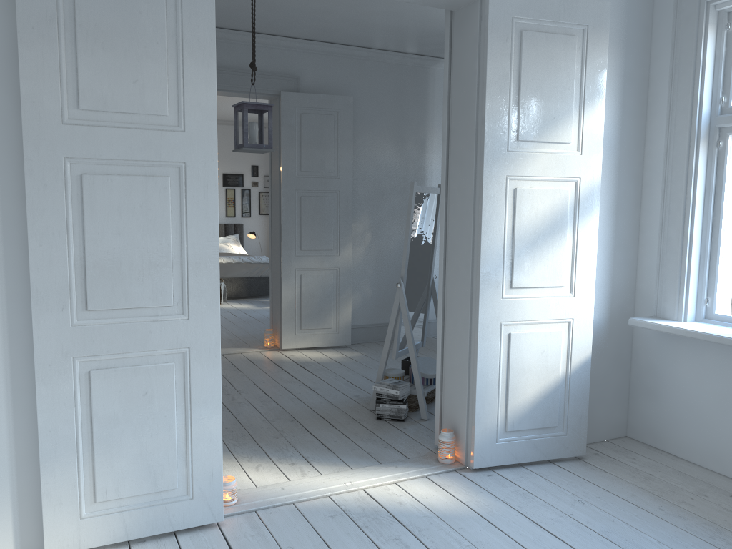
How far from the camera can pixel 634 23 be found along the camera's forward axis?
3425mm

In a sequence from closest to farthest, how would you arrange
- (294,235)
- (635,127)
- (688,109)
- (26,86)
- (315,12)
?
(26,86) → (688,109) → (635,127) → (315,12) → (294,235)

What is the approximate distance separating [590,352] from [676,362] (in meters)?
0.52

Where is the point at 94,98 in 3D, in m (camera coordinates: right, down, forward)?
(-0.96, -0.67, 2.25)

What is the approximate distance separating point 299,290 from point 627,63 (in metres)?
3.42

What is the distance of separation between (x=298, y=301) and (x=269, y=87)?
1932 millimetres

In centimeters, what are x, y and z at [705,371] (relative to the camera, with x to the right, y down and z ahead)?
(176, 44, 328)

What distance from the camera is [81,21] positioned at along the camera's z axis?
2205mm

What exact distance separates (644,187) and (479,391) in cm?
153

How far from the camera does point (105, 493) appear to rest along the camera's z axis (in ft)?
7.93

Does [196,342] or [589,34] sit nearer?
[196,342]

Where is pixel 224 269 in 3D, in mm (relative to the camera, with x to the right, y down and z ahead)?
(-2014, -232, 9042)

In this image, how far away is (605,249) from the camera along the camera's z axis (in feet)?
11.5

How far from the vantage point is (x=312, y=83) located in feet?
19.0

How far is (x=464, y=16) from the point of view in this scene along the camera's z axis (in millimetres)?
3115

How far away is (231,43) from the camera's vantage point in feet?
17.9

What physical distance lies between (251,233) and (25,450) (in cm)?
858

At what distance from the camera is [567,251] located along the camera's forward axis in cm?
323

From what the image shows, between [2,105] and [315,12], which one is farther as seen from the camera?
[315,12]

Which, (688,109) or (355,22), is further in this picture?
(355,22)

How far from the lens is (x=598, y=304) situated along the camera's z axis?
354 cm

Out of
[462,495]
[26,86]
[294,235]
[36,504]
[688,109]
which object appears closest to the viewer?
[26,86]

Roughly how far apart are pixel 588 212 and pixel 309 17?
294 centimetres
